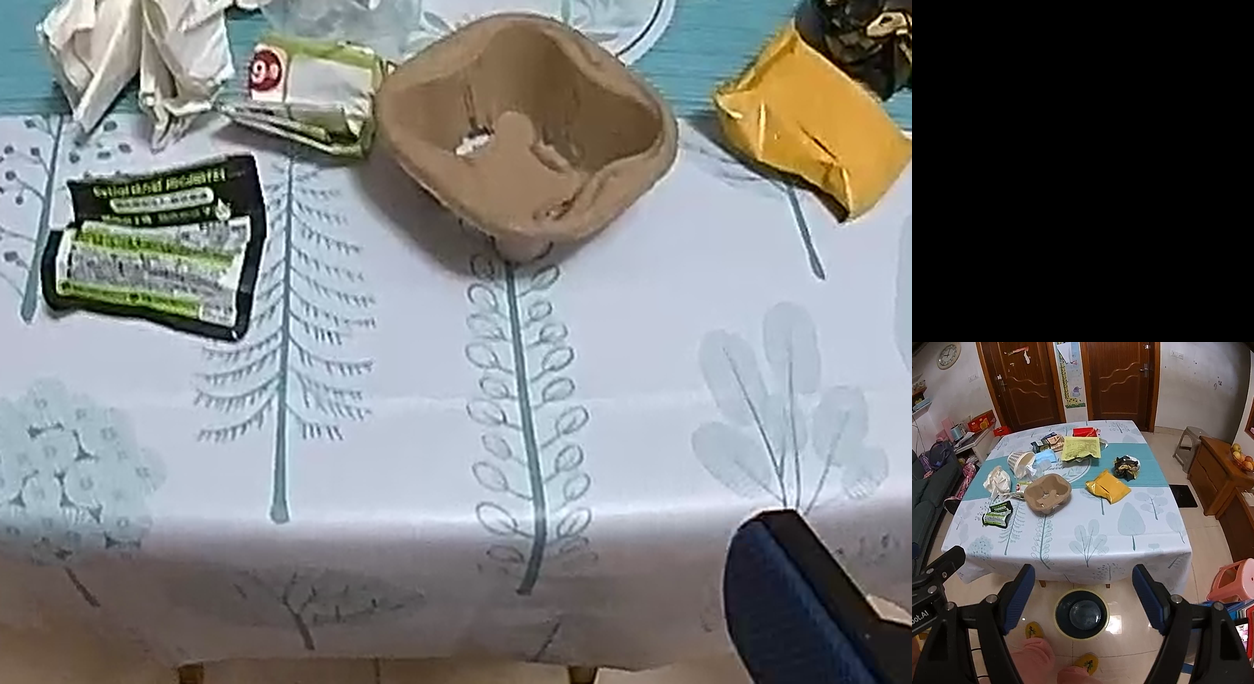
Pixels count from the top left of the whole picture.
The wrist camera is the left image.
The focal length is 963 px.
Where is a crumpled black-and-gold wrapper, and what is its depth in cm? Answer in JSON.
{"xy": [882, 19], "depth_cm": 37.7}
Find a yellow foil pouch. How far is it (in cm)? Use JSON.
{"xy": [813, 128], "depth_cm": 37.6}
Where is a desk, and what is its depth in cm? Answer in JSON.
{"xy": [639, 429], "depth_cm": 32.0}
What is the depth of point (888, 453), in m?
0.306
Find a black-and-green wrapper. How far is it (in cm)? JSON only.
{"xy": [157, 254], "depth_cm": 34.6}
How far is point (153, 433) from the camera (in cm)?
32.7
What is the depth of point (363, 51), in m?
0.396
